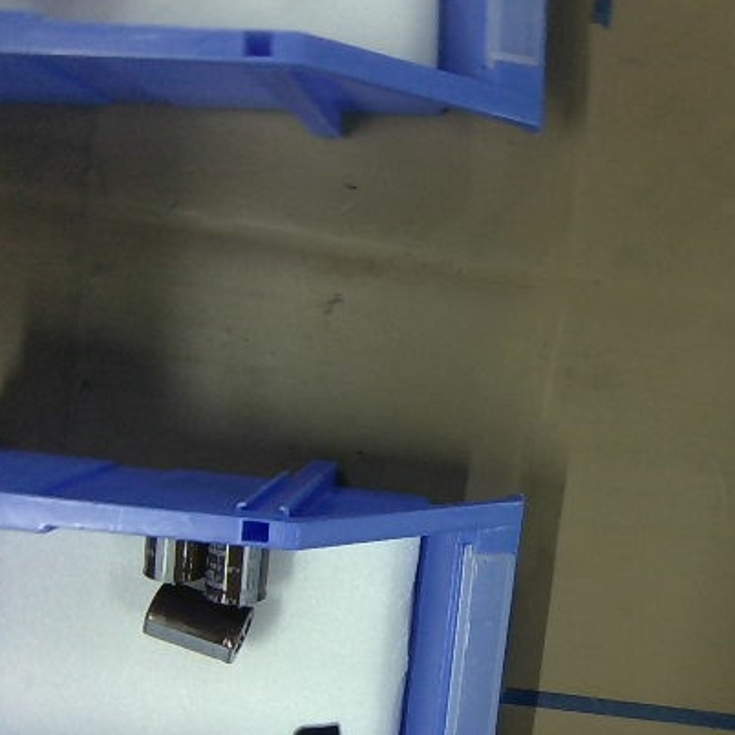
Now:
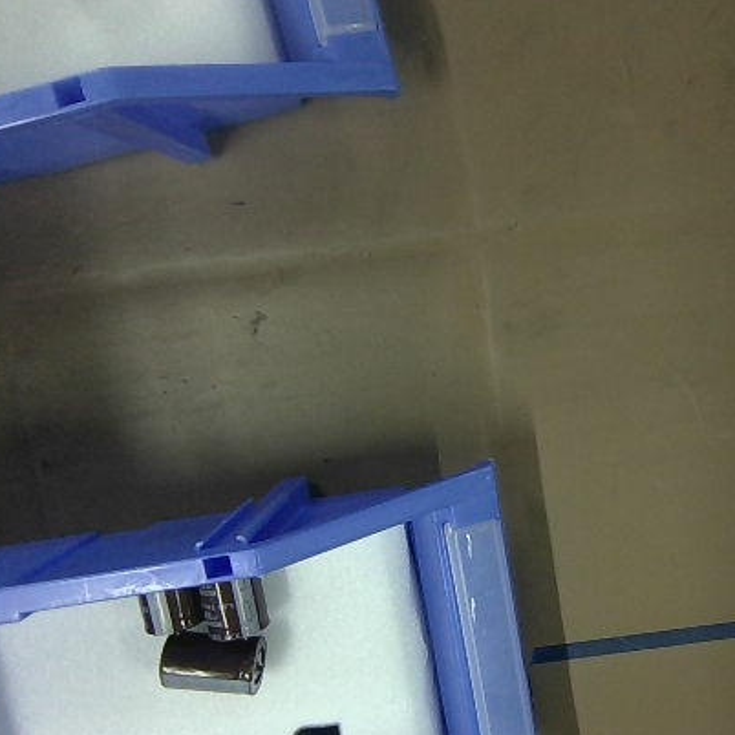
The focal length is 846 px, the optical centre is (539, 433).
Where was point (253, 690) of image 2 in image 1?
[230, 659]
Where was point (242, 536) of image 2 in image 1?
[285, 507]
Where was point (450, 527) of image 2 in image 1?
[471, 550]
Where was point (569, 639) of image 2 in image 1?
[542, 687]
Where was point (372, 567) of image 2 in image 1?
[378, 569]
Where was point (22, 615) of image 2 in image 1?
[47, 527]
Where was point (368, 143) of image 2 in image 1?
[489, 166]
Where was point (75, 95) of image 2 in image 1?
[262, 49]
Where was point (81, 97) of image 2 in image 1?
[267, 52]
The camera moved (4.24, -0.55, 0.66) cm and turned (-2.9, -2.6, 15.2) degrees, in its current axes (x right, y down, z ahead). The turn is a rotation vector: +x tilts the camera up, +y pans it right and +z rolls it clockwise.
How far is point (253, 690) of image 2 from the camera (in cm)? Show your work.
Match in image 1: (230, 659)
Lens distortion: small
With the camera's turn undone = (230, 659) rotated by (2.9, 2.6, -15.2) degrees = (339, 677)
Disparity in x = 339 - 253 = 86 px
Pixels from centre = 339 - 539 = -200 px
Depth = (focal length · move right - pixels from centre · move ahead) / disparity = (846 · 4.24 - (-200) · 0.66) / 86 = (3587.04 - (-132)) / 86 = 3719.04 / 86 = 43.2 cm
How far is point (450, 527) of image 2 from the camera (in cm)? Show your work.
Match in image 1: (471, 550)
Lens distortion: small
With the camera's turn undone = (471, 550) rotated by (2.9, 2.6, -15.2) degrees = (537, 515)
Disparity in x = 537 - 450 = 87 px
Pixels from centre = 537 - 539 = -2 px
Depth = (focal length · move right - pixels from centre · move ahead) / disparity = (846 · 4.24 - (-2) · 0.66) / 87 = (3587.04 - (-1.32)) / 87 = 3588.36 / 87 = 41.2 cm
